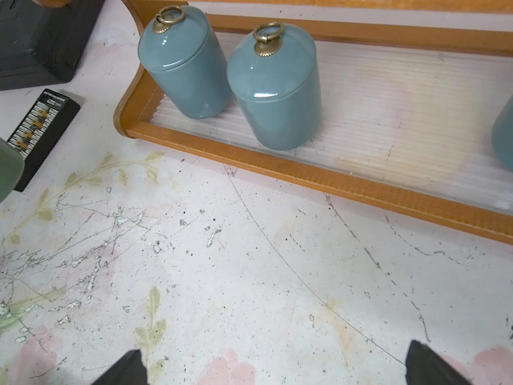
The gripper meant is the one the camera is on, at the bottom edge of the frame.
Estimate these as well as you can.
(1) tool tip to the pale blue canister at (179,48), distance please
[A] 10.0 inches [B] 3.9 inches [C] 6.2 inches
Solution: A
